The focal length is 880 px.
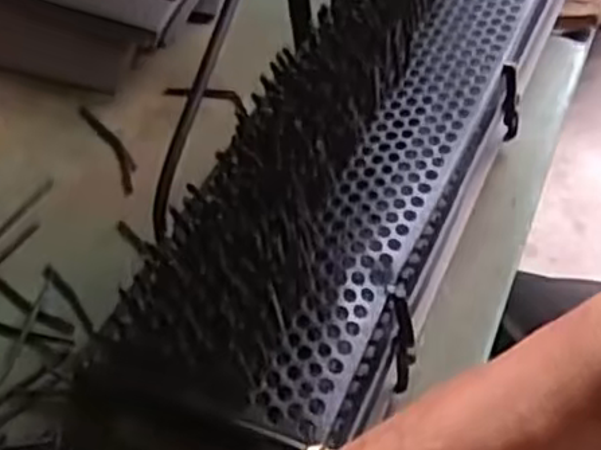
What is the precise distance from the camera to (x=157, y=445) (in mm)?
524

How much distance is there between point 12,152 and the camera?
2.335ft

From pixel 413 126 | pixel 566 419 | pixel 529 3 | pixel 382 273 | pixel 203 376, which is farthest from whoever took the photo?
pixel 529 3

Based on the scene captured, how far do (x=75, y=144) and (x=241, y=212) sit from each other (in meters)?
0.28

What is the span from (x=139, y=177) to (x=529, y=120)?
30.7 centimetres

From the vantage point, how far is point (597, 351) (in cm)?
35.5

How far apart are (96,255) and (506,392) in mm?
370

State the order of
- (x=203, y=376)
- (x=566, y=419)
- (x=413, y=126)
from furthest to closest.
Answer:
(x=413, y=126)
(x=203, y=376)
(x=566, y=419)

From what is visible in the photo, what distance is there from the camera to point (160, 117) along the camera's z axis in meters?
0.73

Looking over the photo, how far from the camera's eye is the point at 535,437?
350mm

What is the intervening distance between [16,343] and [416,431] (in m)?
0.33

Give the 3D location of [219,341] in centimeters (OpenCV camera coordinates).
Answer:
(-4.0, 5.8, 44.0)

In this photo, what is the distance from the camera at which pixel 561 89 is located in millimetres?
706

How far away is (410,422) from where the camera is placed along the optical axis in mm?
361

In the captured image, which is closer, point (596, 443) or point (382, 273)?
point (596, 443)

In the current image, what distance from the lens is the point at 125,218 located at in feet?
2.17

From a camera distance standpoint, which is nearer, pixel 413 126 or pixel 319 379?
pixel 319 379

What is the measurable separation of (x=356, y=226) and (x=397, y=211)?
0.03 meters

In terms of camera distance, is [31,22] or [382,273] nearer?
[382,273]

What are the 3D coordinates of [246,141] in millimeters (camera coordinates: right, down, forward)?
(-33, -52, 542)

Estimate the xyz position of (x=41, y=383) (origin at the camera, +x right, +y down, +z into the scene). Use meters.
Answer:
(-0.161, 0.098, 0.560)

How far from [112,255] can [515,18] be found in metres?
0.34

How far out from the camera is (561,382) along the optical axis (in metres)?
0.35
